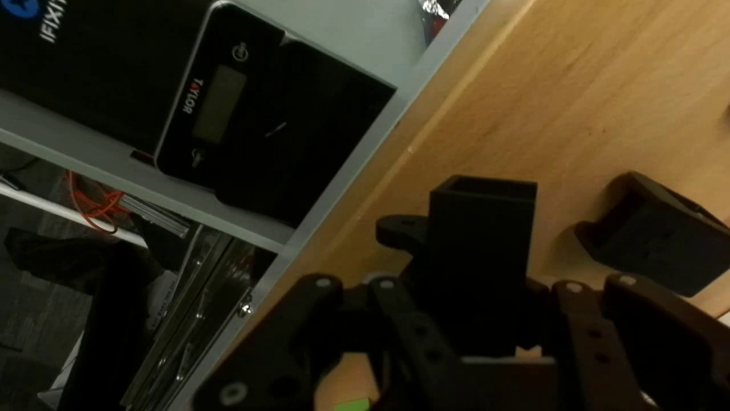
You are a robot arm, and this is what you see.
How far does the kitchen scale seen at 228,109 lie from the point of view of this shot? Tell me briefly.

From the lens, the kitchen scale seen at 228,109 is about 32.4 cm away.

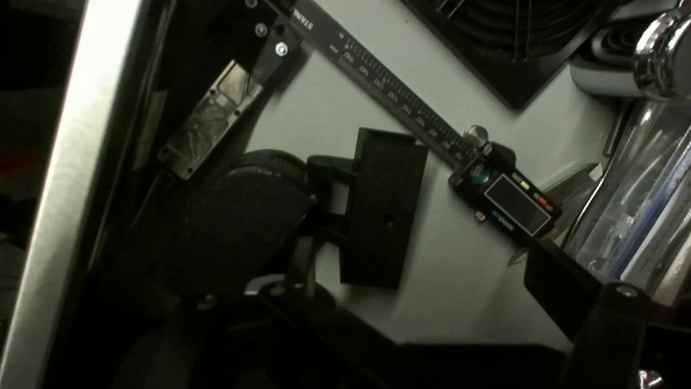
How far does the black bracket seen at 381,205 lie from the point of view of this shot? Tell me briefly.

From the lens, the black bracket seen at 381,205 is about 19.7 cm away.

